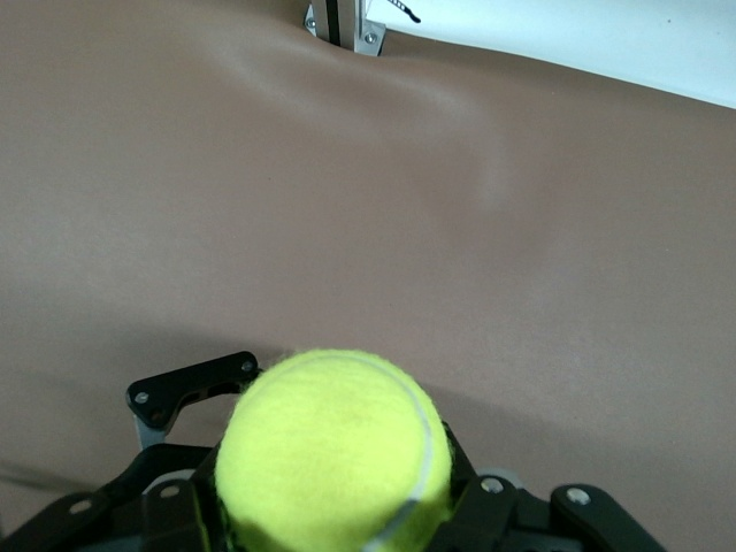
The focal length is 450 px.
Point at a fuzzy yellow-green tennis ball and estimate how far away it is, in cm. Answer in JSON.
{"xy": [336, 459], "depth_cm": 11.1}
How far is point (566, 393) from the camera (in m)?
0.382
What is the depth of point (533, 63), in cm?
42.8
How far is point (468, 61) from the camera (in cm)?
42.6
